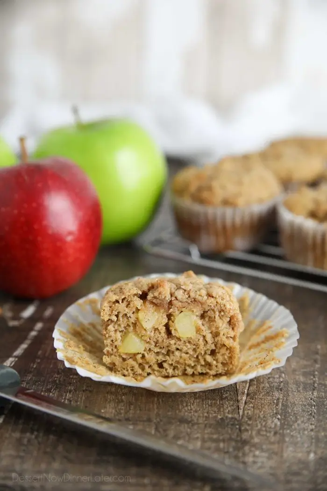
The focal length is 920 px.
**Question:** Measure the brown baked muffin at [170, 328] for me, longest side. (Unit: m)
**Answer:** 0.065 metres, roughly.

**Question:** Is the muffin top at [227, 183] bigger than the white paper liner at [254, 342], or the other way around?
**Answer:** The white paper liner.

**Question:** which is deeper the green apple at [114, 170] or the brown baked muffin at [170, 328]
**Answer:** Looks like the green apple.

